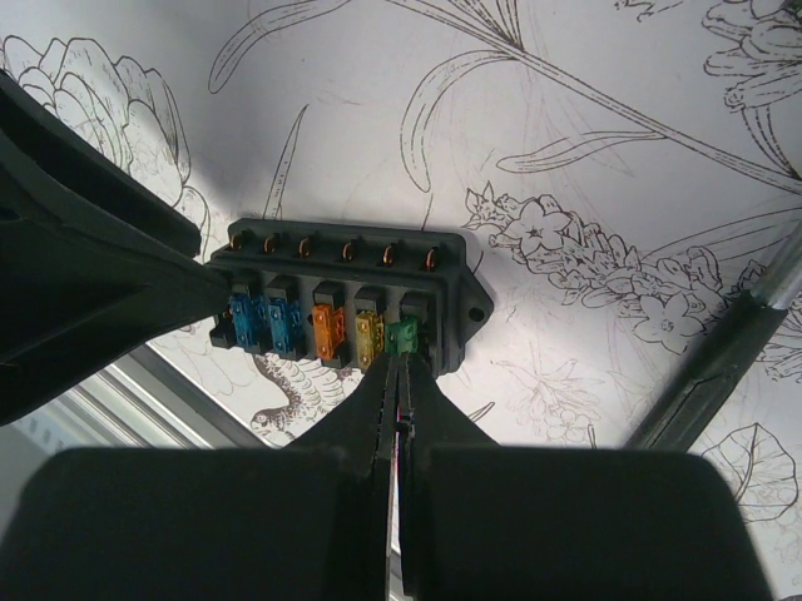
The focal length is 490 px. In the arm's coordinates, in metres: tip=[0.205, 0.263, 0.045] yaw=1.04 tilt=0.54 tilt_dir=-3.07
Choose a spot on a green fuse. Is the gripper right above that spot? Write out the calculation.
Green fuse: at (402, 332)
Spot straight below the gripper: (427, 304)
Gap right in the image ≈ 0.003 m
Gap up in the image ≈ 0.007 m (measured parallel to the ground, though from here the point appears below the landing spot)
Image right, in the arm's axes = (cos(yaw), sin(yaw)) = (cos(1.04), sin(1.04)) = (0.506, 0.862)
Image up, in the arm's axes = (-sin(yaw), cos(yaw)) = (-0.862, 0.506)
Move = gap right × image right + gap up × image up = 0.003 × (0.506, 0.862) + 0.007 × (-0.862, 0.506) = (-0.005, 0.006) m
Goal = tip + move = (0.205, 0.263) + (-0.005, 0.006) = (0.200, 0.269) m
Distance to move = √((-0.005)² + 0.006²) = 0.008 m
Lined up (within 0.02 m)? 0.008 < 0.02, so yes
